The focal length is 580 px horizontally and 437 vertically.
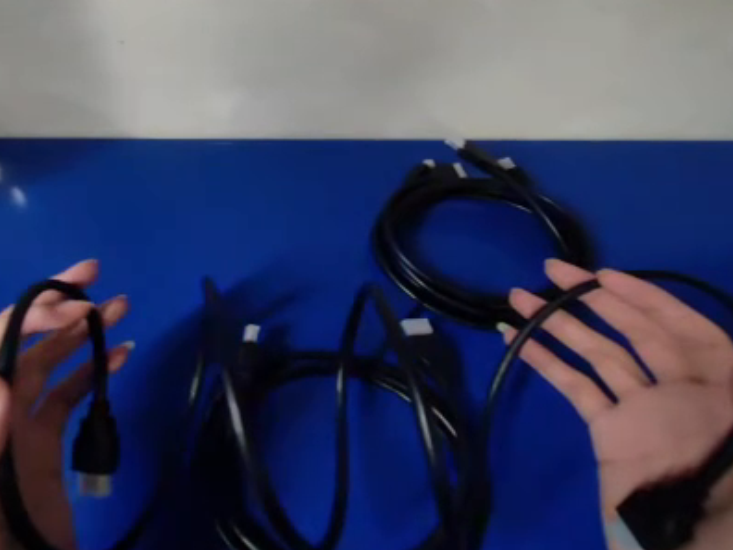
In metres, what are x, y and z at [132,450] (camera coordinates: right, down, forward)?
(-0.112, 0.107, 0.301)

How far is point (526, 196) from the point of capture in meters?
0.428

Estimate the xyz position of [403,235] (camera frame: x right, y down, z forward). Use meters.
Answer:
(0.025, -0.037, 0.422)

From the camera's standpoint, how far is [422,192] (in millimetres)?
429

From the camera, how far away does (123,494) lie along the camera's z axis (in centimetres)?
29.0

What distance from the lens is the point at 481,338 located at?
40.0 cm

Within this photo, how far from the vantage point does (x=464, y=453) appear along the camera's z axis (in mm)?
354

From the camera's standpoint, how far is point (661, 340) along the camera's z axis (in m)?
0.319

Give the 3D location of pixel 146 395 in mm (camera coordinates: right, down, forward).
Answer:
(-115, 82, 323)

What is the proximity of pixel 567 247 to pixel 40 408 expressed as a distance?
0.341 m

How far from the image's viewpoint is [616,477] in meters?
0.330

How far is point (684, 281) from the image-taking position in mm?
301

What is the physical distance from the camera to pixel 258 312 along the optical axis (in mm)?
389
